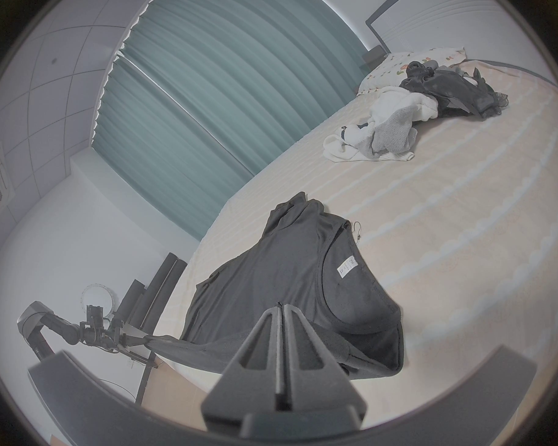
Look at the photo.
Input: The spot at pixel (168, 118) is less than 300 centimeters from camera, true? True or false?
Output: True.
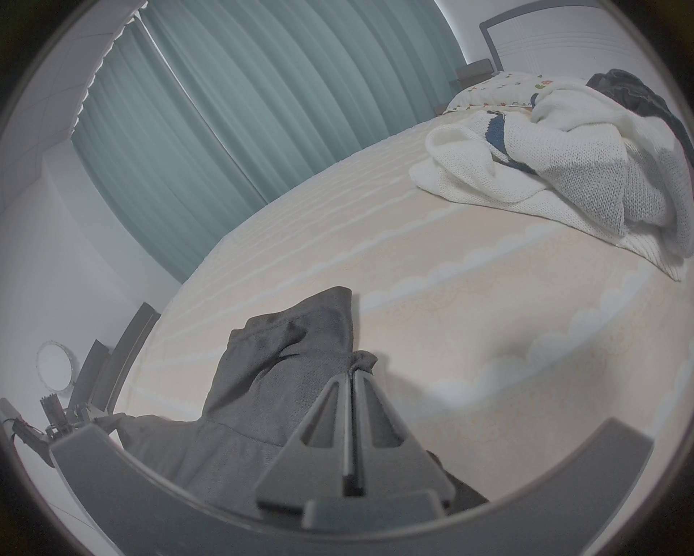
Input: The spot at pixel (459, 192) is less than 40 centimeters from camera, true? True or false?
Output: True.
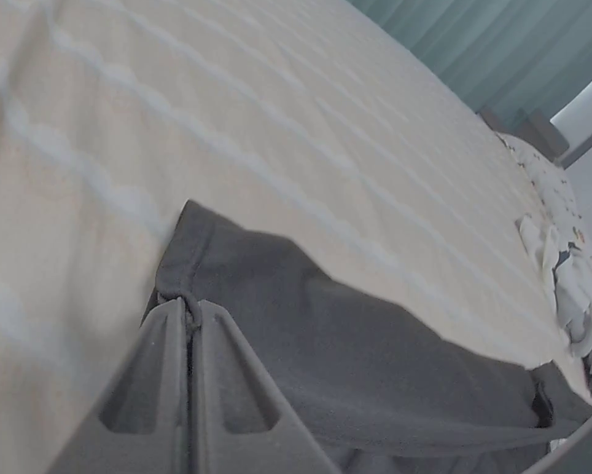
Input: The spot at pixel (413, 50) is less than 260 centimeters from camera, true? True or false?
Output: True.
